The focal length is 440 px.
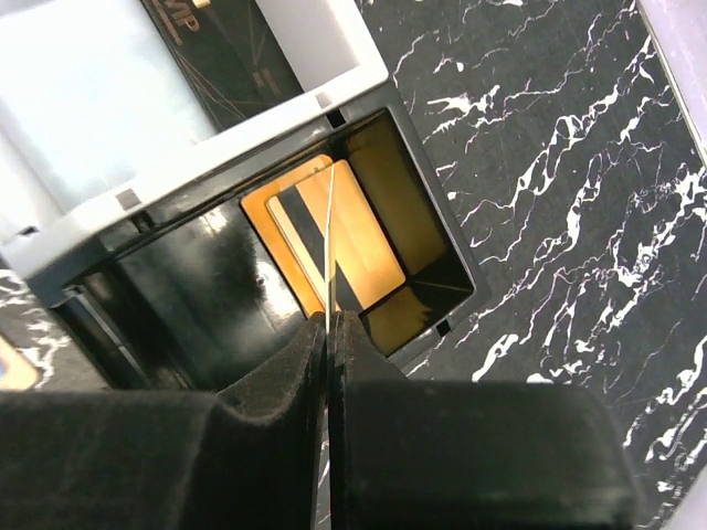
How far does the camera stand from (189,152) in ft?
0.545

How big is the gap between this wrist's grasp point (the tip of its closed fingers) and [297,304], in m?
0.116

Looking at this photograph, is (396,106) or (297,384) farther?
(396,106)

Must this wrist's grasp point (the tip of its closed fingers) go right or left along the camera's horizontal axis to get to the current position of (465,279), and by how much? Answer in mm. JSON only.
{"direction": "right", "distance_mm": 66}

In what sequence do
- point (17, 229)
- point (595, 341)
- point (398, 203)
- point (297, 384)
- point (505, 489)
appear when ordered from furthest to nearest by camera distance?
point (595, 341) > point (398, 203) > point (17, 229) > point (297, 384) > point (505, 489)

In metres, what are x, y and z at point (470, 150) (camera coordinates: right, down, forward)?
(0.083, -0.085, 0.310)

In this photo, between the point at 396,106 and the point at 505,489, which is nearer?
the point at 505,489

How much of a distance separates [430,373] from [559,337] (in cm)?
12.6

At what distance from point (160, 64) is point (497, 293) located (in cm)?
26.5

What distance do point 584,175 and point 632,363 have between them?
0.179 m

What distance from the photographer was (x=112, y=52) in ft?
0.715

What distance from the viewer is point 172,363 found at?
0.235 meters

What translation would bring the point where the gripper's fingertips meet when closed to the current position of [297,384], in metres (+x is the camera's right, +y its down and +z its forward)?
(-0.003, 0.005, -0.068)

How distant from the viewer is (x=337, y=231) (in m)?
0.256

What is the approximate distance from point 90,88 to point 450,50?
224mm

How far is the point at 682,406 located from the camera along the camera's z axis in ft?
1.395

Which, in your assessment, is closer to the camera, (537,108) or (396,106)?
(396,106)

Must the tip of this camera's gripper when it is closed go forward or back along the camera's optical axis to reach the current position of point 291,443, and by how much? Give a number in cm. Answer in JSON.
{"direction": "back", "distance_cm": 8.6}

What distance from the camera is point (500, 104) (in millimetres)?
319

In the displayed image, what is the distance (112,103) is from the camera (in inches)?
8.64

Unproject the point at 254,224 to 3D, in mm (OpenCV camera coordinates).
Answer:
(-56, -25, 244)

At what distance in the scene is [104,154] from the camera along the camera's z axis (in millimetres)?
220

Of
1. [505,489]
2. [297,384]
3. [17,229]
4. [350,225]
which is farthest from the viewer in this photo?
[350,225]

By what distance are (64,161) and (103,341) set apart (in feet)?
0.309

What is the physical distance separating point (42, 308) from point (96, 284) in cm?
4.6

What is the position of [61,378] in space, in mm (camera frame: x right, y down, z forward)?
(-150, 56, 220)

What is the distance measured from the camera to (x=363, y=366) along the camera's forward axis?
0.092m
